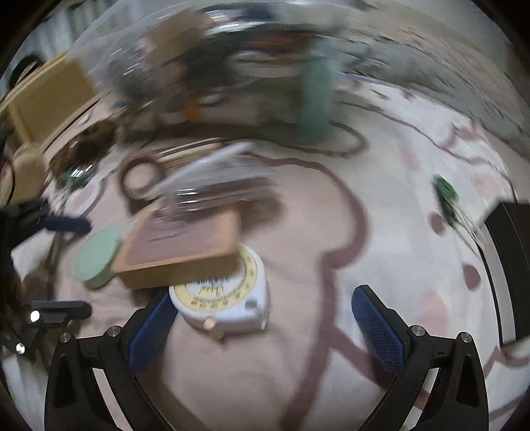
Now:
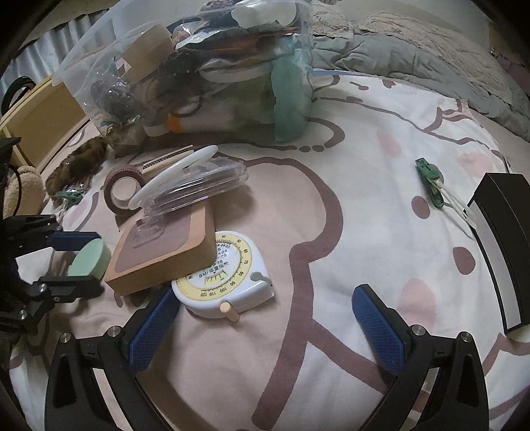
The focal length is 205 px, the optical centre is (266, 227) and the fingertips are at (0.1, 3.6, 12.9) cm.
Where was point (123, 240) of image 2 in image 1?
[136, 230]
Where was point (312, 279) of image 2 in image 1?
[336, 285]
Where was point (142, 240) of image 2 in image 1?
[158, 235]
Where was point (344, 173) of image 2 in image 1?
[369, 183]
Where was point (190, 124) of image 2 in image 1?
[211, 115]
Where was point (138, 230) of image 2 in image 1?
[154, 223]
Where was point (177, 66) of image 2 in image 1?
[206, 53]
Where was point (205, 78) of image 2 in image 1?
[235, 70]
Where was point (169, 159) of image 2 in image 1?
[188, 151]
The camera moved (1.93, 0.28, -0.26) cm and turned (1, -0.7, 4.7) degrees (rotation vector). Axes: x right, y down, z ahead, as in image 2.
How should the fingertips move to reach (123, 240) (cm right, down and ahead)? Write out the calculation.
Match in image 1: (136, 230)
Lens distortion: too large to triangulate
Estimated depth: about 12.0 cm
Right of the camera: about -10.2 cm
Down from the camera: about 0.9 cm
From the fingertips = (right, down, depth) - fingertips = (-10.2, 0.9, 12.0) - (0.1, 3.6, 12.9) = (-10.3, -2.7, -0.9) cm
Would closing now pinch that exact spot? no
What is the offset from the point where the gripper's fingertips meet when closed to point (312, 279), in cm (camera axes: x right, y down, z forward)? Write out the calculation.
Match in image 1: (336, 285)
Lens distortion: too large to triangulate
Estimated depth: about 10.5 cm
Right of the camera = (x - centre x) * depth / focal length = (312 - 266) * 10.5 / 205 = 2.4 cm
Down from the camera = (y - centre y) * depth / focal length = (279 - 227) * 10.5 / 205 = 2.7 cm
From the fingertips = (right, down, depth) - fingertips = (2.4, 2.7, 10.5) - (0.1, 3.6, 12.9) = (2.3, -0.9, -2.4) cm
Would closing now pinch that exact spot? maybe
